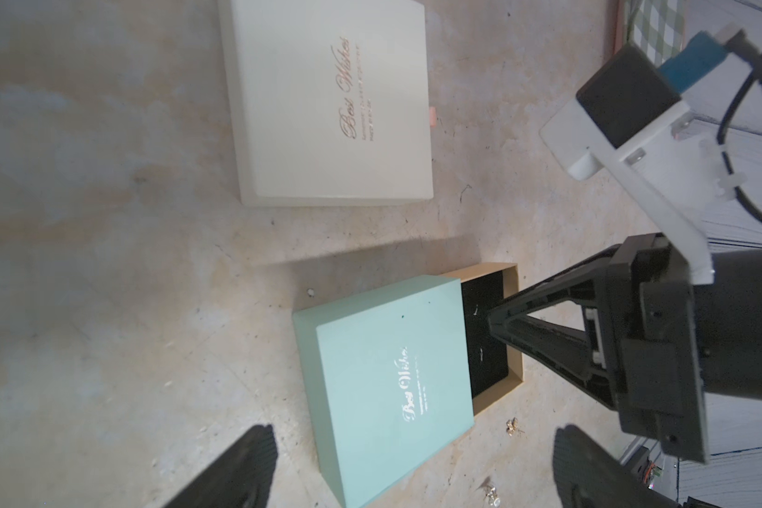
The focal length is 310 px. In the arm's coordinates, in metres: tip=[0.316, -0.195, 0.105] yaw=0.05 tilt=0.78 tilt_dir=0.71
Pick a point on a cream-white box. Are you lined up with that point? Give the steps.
Cream-white box: pixel (322, 37)
Spot straight below the gripper: (329, 377)
Offset right in the picture ≈ -0.003 m
Offset up in the picture ≈ 0.138 m
Picture right, in the arm's axes = (cos(yaw), sin(yaw)) = (cos(0.05), sin(0.05)) = (0.999, 0.050)
Picture up, in the arm's axes = (-sin(yaw), cos(yaw)) = (-0.050, 0.999)
Move = offset right * picture right + offset up * picture up = -0.003 * (0.999, 0.050) + 0.138 * (-0.050, 0.999) = (-0.010, 0.138) m
Goal = tip + move = (0.316, -0.195) + (-0.010, 0.138) = (0.306, -0.057) m
Distance to move = sqrt((-0.010)^2 + 0.138^2) = 0.138 m
Lined up (within 0.02 m)? 0.138 >= 0.02, so no
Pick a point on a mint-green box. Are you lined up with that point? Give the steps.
Mint-green box: pixel (383, 357)
Spot straight below the gripper: (329, 377)
Offset right in the picture ≈ 0.028 m
Offset up in the picture ≈ 0.004 m
Picture right, in the arm's axes = (cos(yaw), sin(yaw)) = (cos(0.05), sin(0.05)) = (0.999, 0.050)
Picture up, in the arm's axes = (-sin(yaw), cos(yaw)) = (-0.050, 0.999)
Move = offset right * picture right + offset up * picture up = 0.028 * (0.999, 0.050) + 0.004 * (-0.050, 0.999) = (0.028, 0.005) m
Goal = tip + move = (0.316, -0.195) + (0.028, 0.005) = (0.344, -0.190) m
Distance to move = sqrt(0.028^2 + 0.005^2) = 0.028 m
Lined up (within 0.02 m)? 0.028 >= 0.02, so no
